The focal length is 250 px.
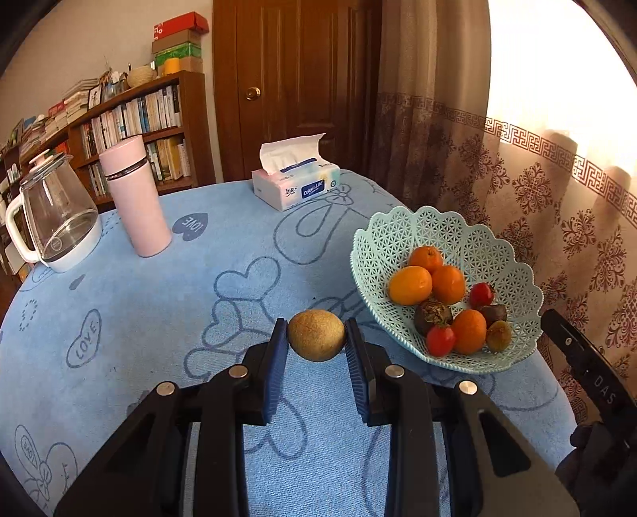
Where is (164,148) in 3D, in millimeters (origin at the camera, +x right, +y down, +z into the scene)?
(-722, -544, 909)

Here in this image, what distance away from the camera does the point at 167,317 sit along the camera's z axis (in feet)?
0.712

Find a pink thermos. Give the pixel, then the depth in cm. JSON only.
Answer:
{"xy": [133, 195], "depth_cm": 23.5}

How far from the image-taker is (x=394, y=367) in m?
0.079

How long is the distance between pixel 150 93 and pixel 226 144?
0.516m

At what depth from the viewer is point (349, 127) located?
1113 millimetres

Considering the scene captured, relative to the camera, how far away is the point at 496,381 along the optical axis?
0.161 m

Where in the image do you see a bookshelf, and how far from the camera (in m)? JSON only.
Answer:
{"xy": [131, 115], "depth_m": 0.781}

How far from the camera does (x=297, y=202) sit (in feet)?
1.255

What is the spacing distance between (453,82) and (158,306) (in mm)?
981

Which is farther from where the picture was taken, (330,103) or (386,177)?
(330,103)

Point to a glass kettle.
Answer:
(56,219)

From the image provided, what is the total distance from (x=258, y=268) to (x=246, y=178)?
3.686ft

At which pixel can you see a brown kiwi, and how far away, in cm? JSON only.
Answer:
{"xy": [315, 335], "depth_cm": 10.7}

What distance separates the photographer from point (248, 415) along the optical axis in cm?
6.3

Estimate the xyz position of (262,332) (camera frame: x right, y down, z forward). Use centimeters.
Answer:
(-4.8, 6.4, 21.2)

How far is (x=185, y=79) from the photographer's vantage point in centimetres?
69.6

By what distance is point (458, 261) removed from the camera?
27.4cm

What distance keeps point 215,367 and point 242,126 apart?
121.3cm

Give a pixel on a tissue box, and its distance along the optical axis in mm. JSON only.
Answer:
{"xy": [297, 187], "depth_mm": 366}

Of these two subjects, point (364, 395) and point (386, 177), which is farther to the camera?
point (386, 177)

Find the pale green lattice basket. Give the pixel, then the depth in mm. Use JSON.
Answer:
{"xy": [402, 227], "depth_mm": 281}

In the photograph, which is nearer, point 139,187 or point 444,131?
point 139,187
